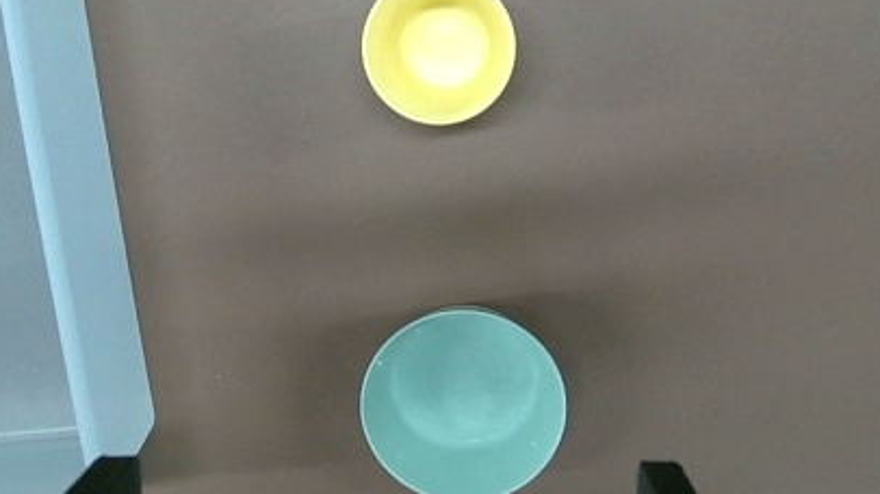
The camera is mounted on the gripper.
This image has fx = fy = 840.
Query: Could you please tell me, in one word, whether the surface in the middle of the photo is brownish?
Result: Yes
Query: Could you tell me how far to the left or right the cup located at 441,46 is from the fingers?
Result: Best guess: 0.6 centimeters to the right.
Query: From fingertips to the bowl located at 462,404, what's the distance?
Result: The gap is 38.4 centimeters.
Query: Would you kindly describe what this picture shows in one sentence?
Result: A yellow bowl-like dish and a teal cup or bowl sit on a brownish surface, with a pale blue object along the left side and dark gripper tips at the bottom edge.
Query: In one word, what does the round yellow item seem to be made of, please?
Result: Plastic
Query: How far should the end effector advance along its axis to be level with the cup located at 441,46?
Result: Roughly 33.9 centimeters.
